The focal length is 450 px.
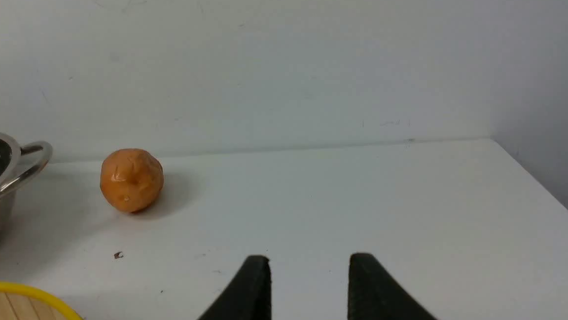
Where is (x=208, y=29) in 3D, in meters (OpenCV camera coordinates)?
(-0.088, -0.153, 0.533)

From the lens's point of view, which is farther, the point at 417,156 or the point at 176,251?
the point at 417,156

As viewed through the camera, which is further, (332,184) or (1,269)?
(332,184)

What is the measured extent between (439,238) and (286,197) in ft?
0.557

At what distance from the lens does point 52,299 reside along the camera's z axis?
0.980 feet

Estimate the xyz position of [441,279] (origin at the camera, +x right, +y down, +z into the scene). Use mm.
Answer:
(134, 102, 378)

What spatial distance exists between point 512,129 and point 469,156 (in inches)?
3.66

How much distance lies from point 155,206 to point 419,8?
14.99 inches

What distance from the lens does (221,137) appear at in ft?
1.962

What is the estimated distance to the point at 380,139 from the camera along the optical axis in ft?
2.001

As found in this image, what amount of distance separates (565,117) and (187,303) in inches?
21.55

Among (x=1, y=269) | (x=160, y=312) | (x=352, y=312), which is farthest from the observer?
(x=1, y=269)

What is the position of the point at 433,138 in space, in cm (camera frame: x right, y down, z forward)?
(20.5, -3.0, 61.2)

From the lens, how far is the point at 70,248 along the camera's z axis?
44.6 centimetres

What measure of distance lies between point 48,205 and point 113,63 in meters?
0.182

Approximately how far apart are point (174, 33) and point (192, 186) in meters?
0.181

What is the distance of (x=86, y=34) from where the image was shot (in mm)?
530

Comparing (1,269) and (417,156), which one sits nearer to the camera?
(1,269)

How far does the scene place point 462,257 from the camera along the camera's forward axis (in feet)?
1.323

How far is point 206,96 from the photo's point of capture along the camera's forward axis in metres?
0.571

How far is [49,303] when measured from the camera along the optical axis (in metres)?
0.298

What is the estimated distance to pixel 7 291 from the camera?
12.41 inches

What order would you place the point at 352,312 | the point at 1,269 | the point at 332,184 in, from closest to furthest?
the point at 352,312, the point at 1,269, the point at 332,184
